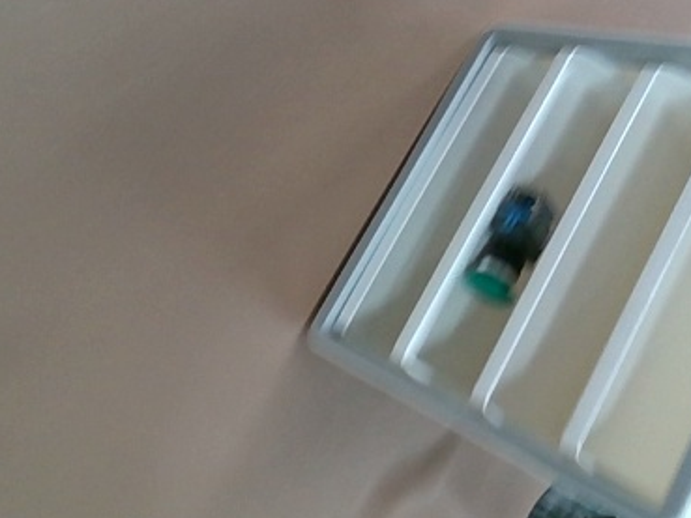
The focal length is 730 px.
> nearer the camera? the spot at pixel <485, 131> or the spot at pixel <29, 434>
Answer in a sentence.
That's the spot at pixel <29, 434>.
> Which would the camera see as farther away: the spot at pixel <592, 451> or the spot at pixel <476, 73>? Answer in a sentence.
The spot at pixel <476, 73> is deeper.
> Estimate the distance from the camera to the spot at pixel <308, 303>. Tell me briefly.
Roughly 53.7 cm from the viewpoint.
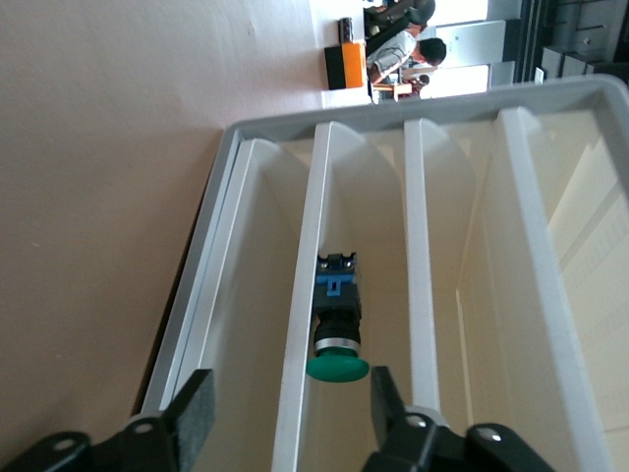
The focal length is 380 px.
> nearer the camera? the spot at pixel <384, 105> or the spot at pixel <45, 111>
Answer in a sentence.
That's the spot at pixel <45, 111>.
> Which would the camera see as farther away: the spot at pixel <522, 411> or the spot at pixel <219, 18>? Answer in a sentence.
The spot at pixel <219, 18> is deeper.
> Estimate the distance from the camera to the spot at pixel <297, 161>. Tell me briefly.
Roughly 30.4 cm from the viewpoint.
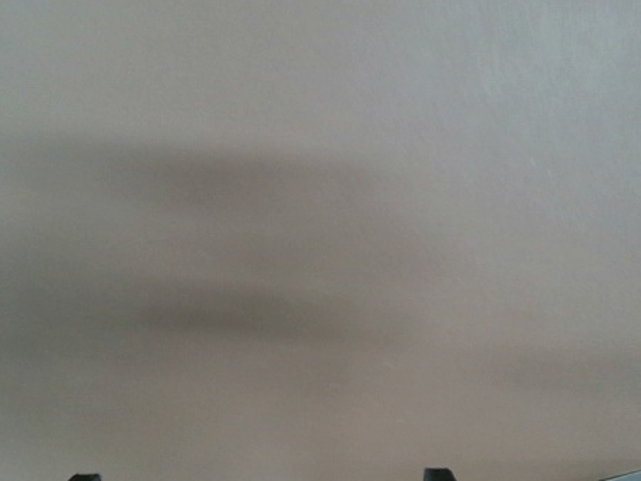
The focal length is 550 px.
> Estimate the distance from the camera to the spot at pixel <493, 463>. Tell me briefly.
Roughly 37.2 cm from the viewpoint.
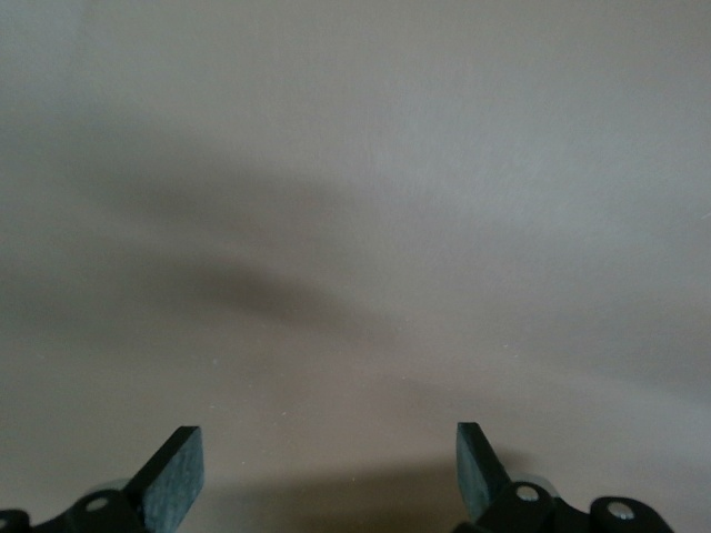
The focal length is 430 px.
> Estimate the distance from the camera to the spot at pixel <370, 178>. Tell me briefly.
Roughly 27.8 cm from the viewpoint.
